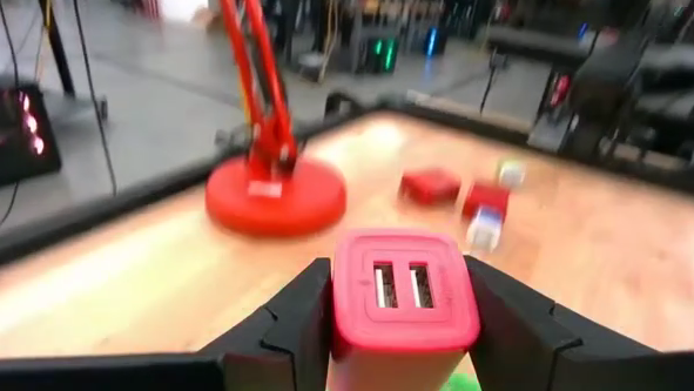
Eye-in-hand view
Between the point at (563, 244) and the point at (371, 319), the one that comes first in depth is the point at (371, 319).
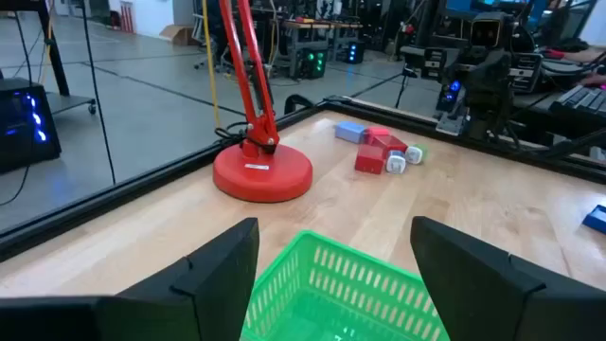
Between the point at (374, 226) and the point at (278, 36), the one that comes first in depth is the point at (374, 226).
